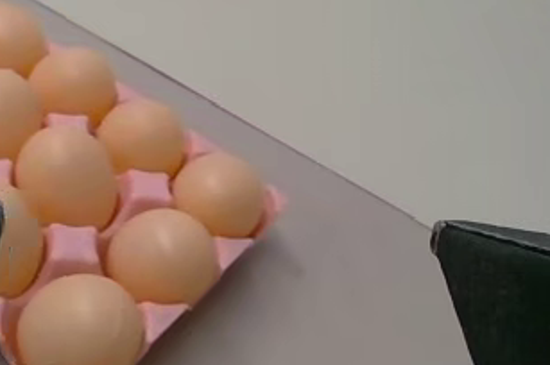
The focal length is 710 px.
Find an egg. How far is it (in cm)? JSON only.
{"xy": [79, 337], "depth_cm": 21.8}
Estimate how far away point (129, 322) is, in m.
0.226
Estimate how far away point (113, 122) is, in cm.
30.3
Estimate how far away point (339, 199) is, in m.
0.337
